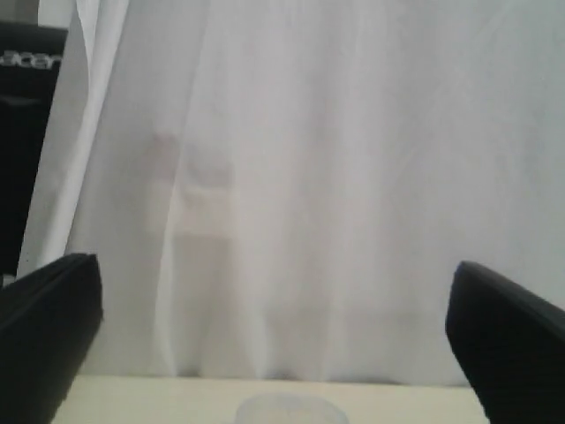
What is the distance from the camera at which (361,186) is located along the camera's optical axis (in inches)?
25.67

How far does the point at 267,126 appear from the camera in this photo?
2.037ft

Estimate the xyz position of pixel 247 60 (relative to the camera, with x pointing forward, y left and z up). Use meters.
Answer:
(0.610, 0.046, 0.184)

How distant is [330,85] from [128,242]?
0.363 m

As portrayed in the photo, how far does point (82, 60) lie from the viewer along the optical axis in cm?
54.4

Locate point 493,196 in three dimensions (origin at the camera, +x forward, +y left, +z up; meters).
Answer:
(0.680, -0.330, -0.007)

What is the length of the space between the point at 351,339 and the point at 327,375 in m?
0.067

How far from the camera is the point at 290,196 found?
2.087ft

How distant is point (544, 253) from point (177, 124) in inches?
23.59

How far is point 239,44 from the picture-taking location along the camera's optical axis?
60.7cm

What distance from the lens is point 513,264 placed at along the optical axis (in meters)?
0.691

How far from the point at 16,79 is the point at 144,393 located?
21.12 inches

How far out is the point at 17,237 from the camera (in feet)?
2.223

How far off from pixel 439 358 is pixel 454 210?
234 millimetres

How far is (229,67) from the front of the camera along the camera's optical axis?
23.83 inches

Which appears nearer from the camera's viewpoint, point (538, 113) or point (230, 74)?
point (230, 74)

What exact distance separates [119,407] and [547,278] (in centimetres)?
66.0

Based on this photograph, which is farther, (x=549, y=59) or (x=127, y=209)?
(x=549, y=59)

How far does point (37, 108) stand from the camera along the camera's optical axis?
2.162 ft

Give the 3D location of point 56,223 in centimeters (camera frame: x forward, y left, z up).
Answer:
(56.1, 28.6, -4.1)
